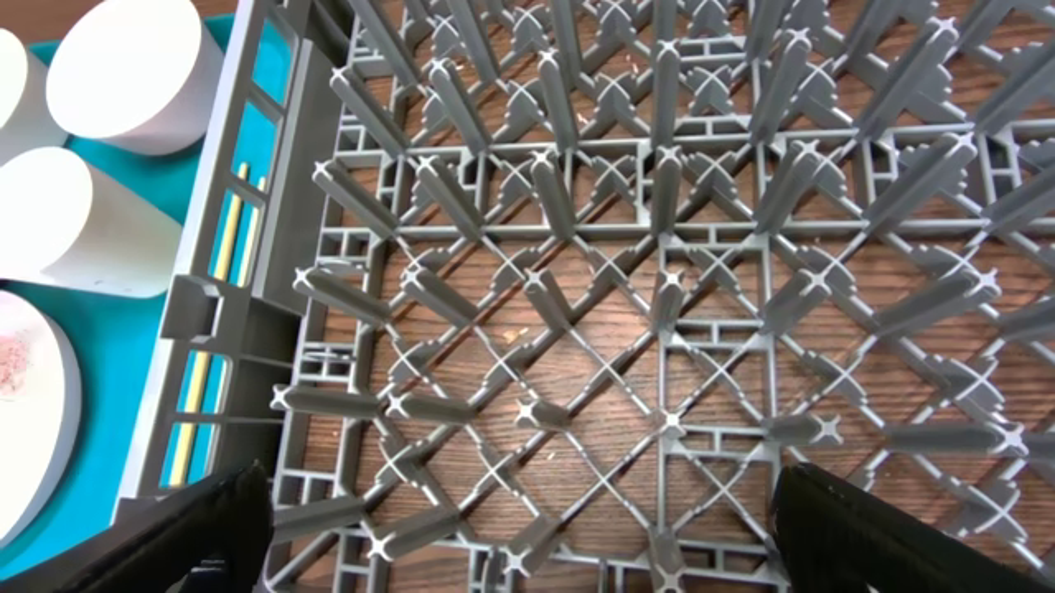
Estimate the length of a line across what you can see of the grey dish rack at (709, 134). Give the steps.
Physical size ~ 33.1 cm
Edge pixels: (170, 295), (999, 295)
Size in pixels = 999 - 170 = 829 px
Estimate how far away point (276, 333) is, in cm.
29.9
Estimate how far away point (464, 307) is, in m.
0.28
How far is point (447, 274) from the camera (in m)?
0.32
